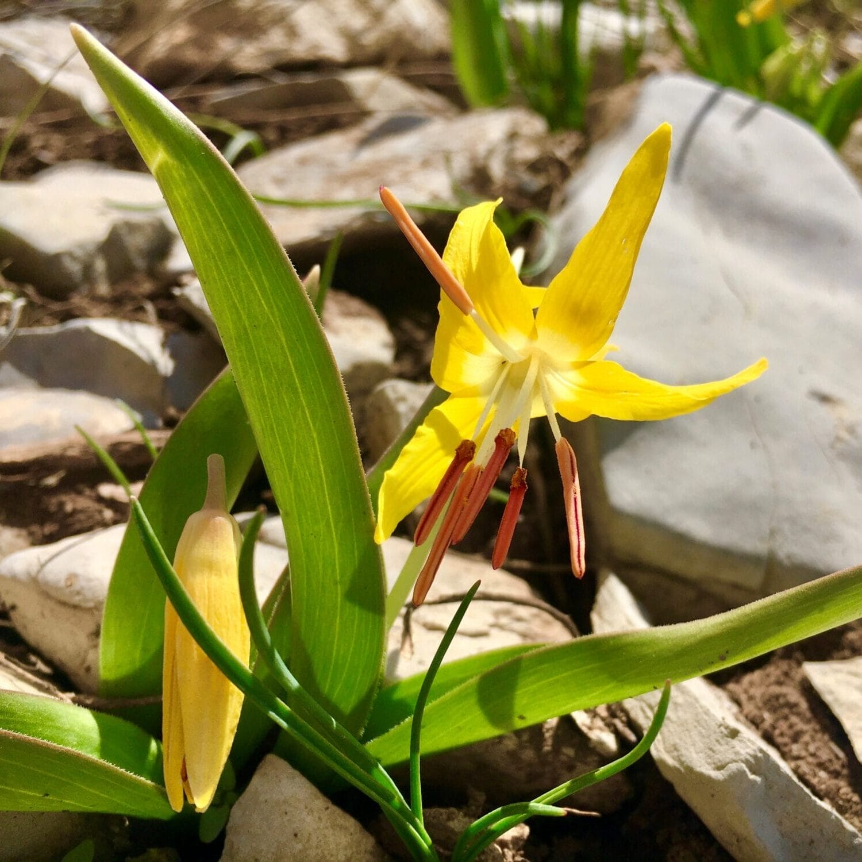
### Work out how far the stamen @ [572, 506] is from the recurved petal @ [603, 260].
My estimate is 1.1 inches.

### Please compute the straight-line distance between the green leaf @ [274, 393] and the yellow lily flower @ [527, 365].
Best guess: 1.2 inches.

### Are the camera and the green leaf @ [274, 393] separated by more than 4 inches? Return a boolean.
True

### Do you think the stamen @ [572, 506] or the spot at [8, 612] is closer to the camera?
The stamen @ [572, 506] is nearer.

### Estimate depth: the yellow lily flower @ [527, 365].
I'd say 6.2 inches.

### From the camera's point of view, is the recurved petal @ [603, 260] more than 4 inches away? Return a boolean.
True

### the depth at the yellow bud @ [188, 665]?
Its depth is about 5.8 inches.

